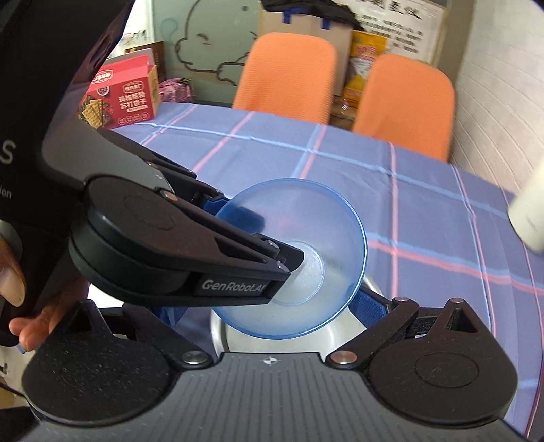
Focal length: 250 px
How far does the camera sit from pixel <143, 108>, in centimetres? Approximately 47 centimetres
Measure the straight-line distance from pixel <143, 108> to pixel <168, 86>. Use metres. Approximately 1.06 metres
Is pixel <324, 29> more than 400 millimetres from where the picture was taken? Yep
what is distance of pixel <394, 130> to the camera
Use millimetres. Approximately 790 millimetres
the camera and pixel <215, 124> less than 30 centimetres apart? Nope
